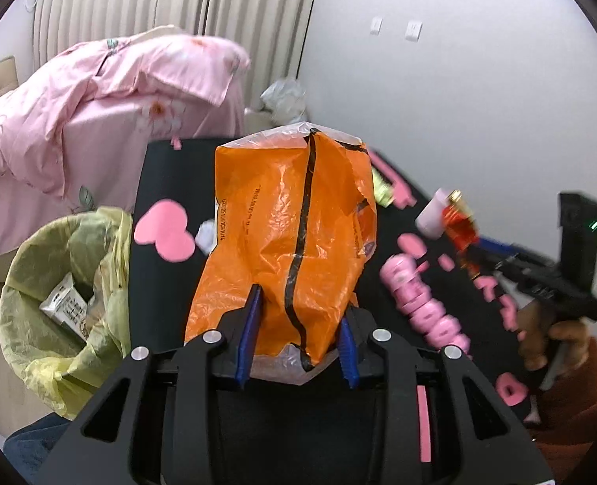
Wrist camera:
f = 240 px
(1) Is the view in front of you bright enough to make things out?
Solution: Yes, it's well lit
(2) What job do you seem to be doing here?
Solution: Clearing rubbish into a bin
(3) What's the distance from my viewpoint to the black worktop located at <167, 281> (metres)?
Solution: ~0.185 meters
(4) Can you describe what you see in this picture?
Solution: Your gripper is at a crinkled orange plastic wrapper over a black surface with pink shapes on it, with a lined bin on the left, a bed with pink bedding behind, and someone's hand holding another gripper device on the right.
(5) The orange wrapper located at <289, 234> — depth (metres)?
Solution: ~0.117 meters
